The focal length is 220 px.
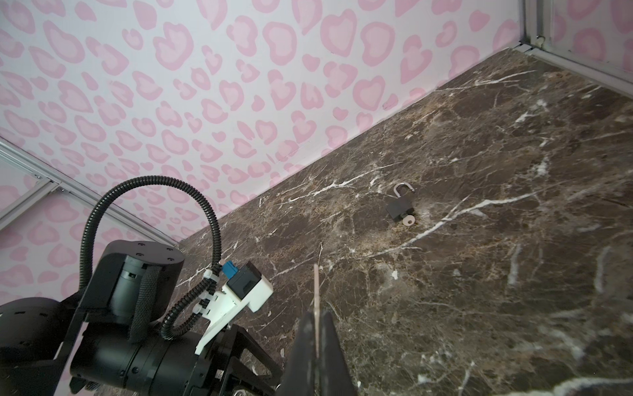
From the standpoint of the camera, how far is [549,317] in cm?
18.6

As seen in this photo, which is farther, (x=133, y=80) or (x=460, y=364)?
(x=133, y=80)

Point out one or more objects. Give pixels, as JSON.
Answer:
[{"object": "thin pale strip", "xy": [316, 291]}]

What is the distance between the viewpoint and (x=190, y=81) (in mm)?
515

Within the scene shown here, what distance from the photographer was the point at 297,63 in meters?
0.478

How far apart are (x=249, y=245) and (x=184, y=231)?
479 mm

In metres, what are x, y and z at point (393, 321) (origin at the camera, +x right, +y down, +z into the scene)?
(0.090, 0.131, 0.254)

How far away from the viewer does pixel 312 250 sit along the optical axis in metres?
0.398

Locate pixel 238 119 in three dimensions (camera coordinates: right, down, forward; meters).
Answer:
(-0.194, -0.188, 0.567)

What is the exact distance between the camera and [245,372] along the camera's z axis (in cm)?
21.6

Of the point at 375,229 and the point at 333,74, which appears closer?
the point at 375,229

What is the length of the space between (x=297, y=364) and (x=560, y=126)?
1.277 ft

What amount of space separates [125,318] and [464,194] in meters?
0.399

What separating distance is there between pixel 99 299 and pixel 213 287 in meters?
0.094

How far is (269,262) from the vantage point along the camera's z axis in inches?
17.74

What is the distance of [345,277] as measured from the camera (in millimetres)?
326

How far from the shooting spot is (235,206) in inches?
29.71

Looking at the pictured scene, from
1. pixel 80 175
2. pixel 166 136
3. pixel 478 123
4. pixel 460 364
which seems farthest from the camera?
pixel 80 175
